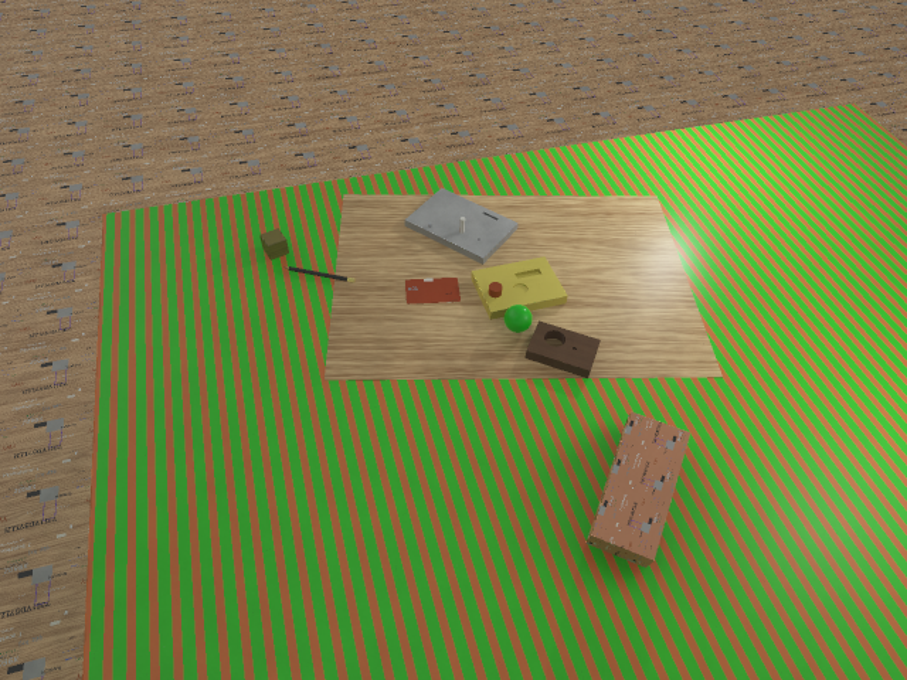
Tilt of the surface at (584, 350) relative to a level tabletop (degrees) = 0
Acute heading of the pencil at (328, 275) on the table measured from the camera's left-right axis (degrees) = 13
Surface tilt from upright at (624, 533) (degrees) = 76
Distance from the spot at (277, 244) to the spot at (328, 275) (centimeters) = 10.0
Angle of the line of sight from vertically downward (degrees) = 40
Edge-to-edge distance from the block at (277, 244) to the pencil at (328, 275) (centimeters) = 2.9
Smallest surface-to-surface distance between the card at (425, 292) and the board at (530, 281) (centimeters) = 2.2
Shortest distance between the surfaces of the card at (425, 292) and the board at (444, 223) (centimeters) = 5.2
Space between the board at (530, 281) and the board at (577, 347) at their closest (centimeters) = 3.7
